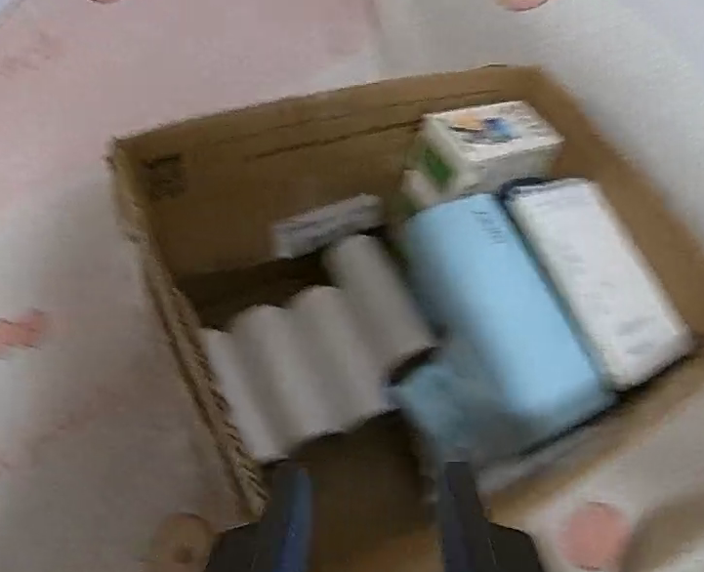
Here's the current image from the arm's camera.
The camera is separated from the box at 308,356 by 36.9 centimetres.
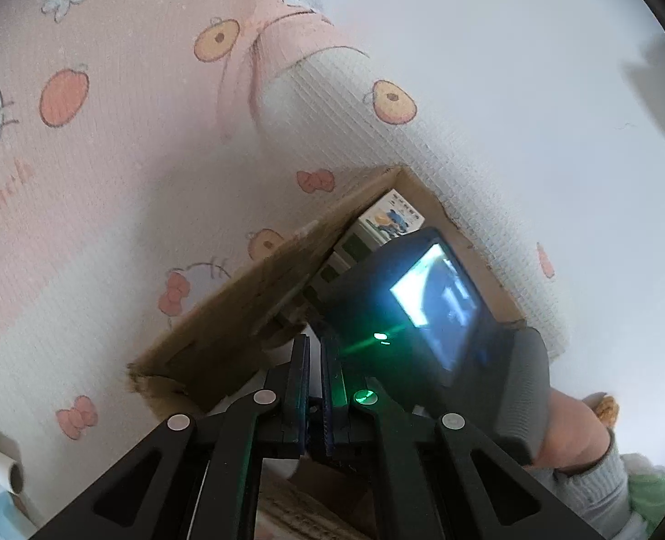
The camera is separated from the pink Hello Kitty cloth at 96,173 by 23.5 centimetres.
